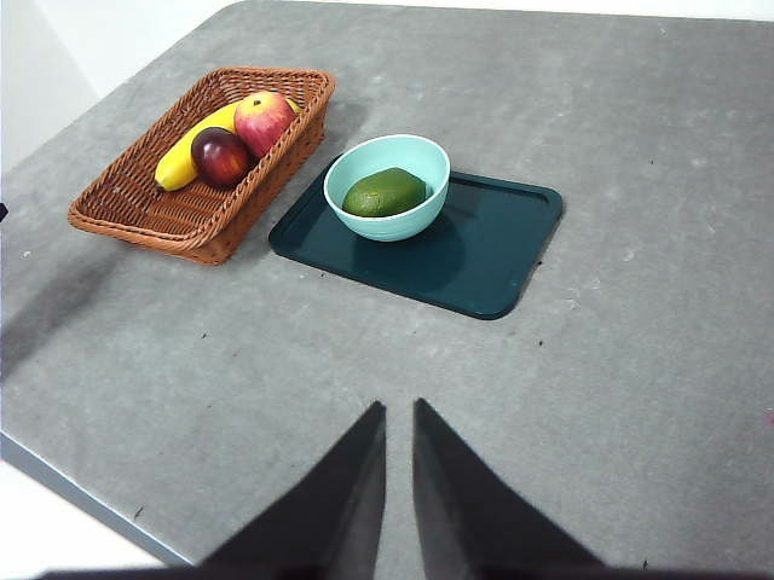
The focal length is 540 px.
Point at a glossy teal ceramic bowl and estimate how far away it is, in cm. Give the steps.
Pixel: (390, 228)
Edge pixels: (323, 187), (448, 187)
Apparent span = 448 - 323 = 125 px
Actual span ~ 11.7 cm
Depth = focal length * actual span / apparent span = 540 * 11.7 / 125 = 50.5 cm
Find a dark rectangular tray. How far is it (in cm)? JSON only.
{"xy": [483, 248], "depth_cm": 50.3}
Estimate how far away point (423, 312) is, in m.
0.474
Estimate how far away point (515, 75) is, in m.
0.677
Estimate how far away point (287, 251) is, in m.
0.548
